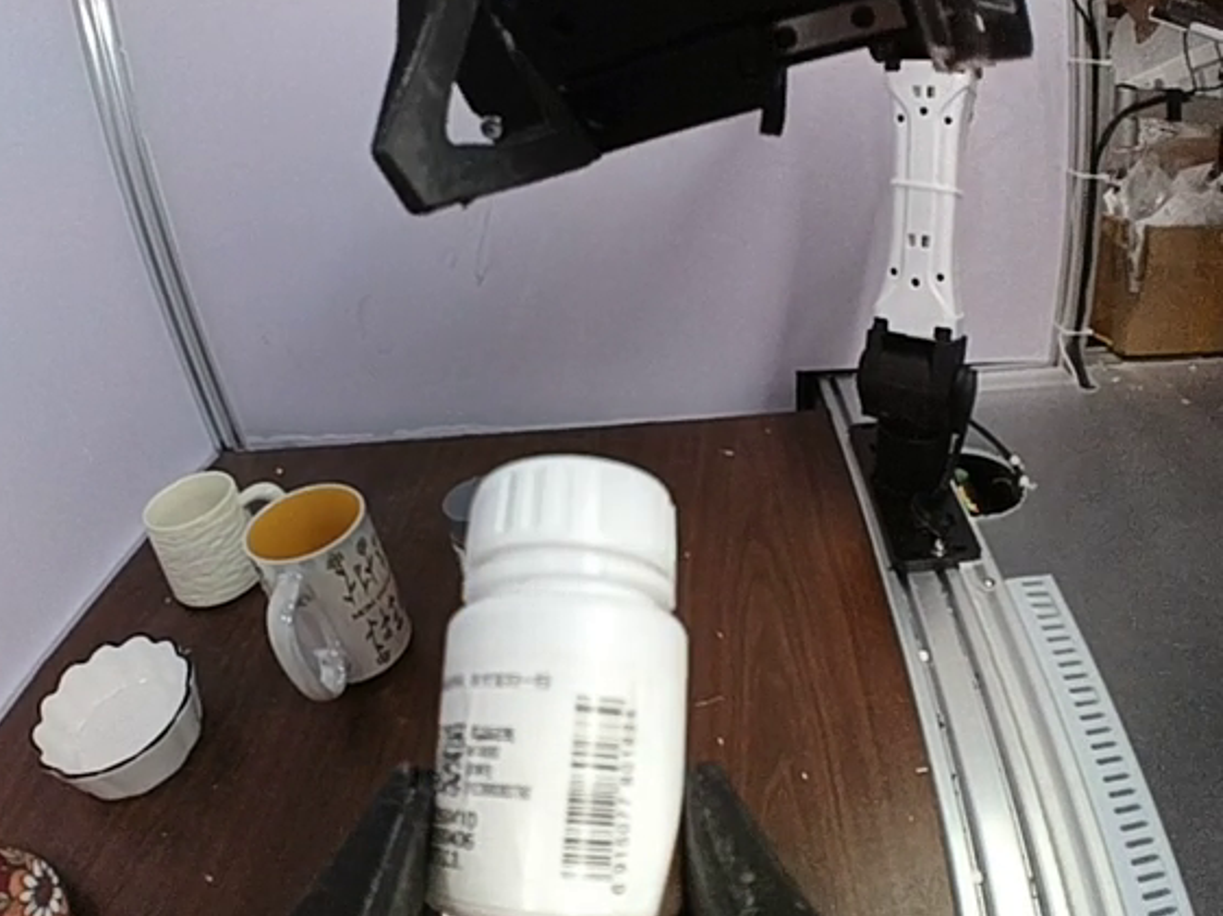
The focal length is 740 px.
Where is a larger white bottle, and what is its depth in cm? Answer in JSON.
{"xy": [559, 694], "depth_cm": 7.9}
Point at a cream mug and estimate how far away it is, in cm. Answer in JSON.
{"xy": [203, 537], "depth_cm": 56.0}
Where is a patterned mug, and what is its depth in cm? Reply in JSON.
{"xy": [325, 585], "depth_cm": 43.8}
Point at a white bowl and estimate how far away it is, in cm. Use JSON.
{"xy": [114, 714], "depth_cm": 46.2}
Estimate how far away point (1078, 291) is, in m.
0.62
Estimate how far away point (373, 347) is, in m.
0.82
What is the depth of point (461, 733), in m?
0.08
